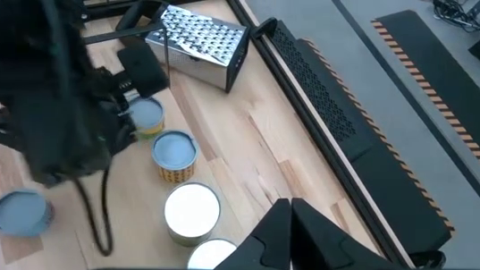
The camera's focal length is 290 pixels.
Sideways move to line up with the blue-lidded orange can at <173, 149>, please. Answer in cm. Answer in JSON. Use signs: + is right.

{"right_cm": -13.9}

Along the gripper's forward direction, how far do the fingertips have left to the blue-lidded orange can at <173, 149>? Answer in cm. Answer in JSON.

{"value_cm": 30.1}

